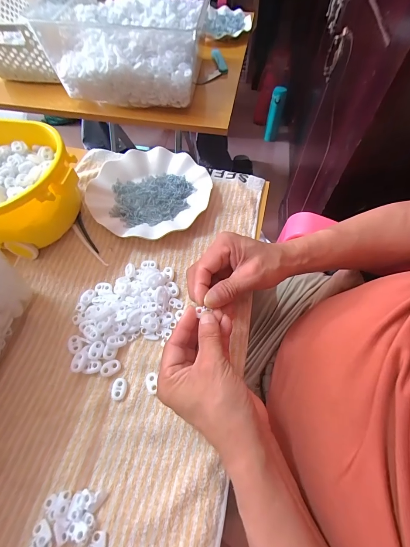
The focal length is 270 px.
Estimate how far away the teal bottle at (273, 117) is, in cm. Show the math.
Edges: (281, 86), (269, 141)
Real size ≈ 26.8 cm
Size in pixels = √((281 - 269)² + (141 - 86)²) = 56 px
Depth = focal length × real size / size in pixels = 270 × 26.8 / 56 = 129.2 cm
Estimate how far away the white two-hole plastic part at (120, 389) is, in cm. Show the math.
Edges: (122, 377), (116, 401)
Real size ≈ 2.7 cm
Size in pixels = √((122 - 116)² + (401 - 377)²) = 25 px
Depth = focal length × real size / size in pixels = 270 × 2.7 / 25 = 29.2 cm
